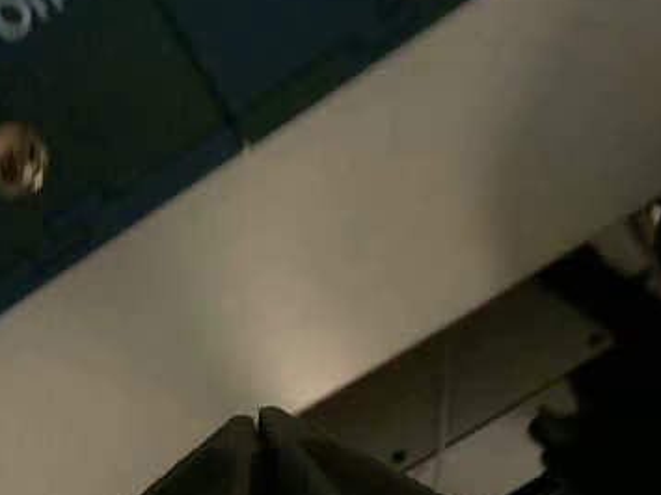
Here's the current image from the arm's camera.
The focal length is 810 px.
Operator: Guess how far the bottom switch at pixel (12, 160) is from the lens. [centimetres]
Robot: 18.5
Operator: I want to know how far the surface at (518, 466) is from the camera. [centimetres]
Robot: 48.9
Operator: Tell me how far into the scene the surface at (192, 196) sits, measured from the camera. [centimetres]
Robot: 29.4
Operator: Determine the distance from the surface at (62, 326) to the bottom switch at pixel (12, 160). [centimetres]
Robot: 12.5
